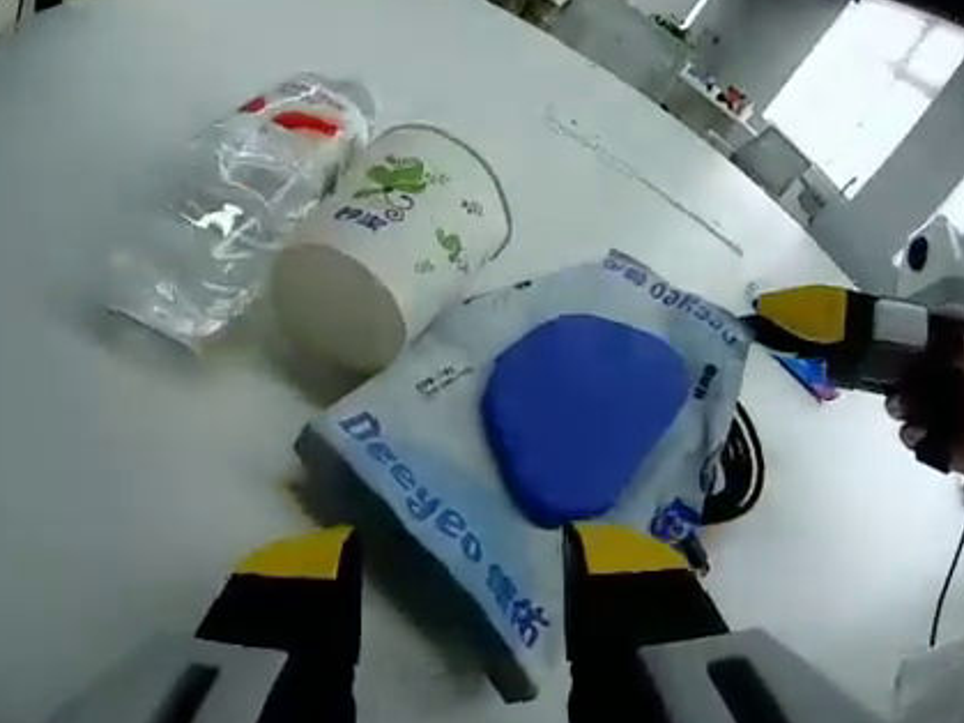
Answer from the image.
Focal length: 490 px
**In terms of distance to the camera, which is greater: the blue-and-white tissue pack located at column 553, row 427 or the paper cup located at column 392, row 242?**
It's the blue-and-white tissue pack.

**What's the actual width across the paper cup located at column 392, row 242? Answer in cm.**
It measures about 5.3 cm.

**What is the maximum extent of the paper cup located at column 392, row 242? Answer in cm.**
It's 10.2 cm long.

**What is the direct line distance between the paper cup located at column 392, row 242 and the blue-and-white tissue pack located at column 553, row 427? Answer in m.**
Best guess: 0.087 m.

